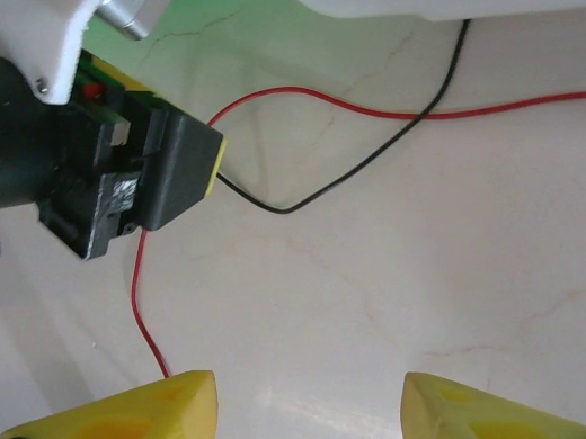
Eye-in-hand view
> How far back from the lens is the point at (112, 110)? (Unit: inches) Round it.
7
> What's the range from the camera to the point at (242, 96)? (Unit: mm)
305
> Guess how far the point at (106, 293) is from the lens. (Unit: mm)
358
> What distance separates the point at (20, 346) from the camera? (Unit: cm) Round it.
40
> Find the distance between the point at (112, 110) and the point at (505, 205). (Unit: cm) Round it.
19
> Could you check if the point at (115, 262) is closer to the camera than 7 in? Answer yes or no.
No.
